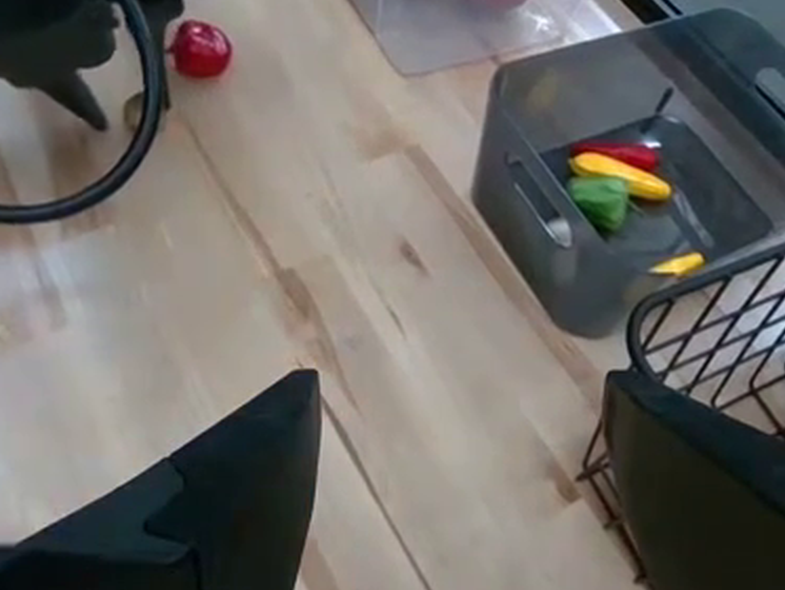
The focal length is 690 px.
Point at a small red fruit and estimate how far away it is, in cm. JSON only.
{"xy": [200, 45], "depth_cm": 40.8}
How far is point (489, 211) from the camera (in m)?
0.393
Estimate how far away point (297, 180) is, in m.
0.396
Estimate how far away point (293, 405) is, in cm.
8.9
